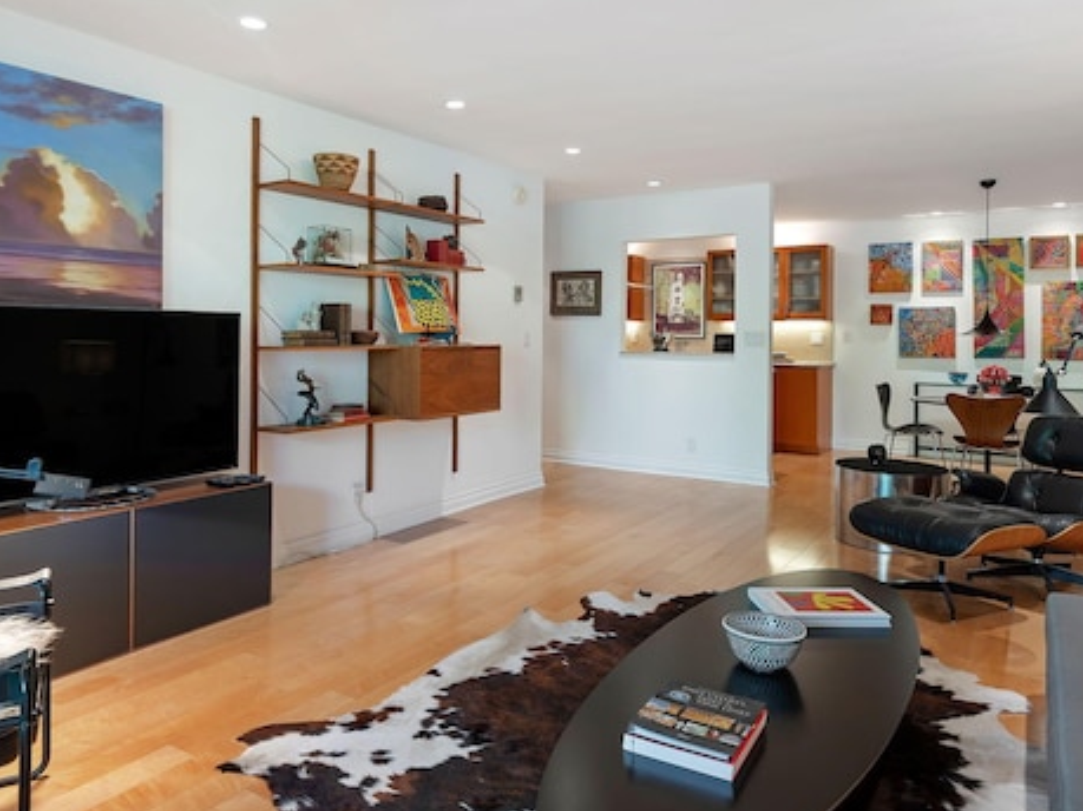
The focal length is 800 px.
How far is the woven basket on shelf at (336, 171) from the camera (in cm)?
413.7
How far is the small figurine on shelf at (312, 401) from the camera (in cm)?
416.0
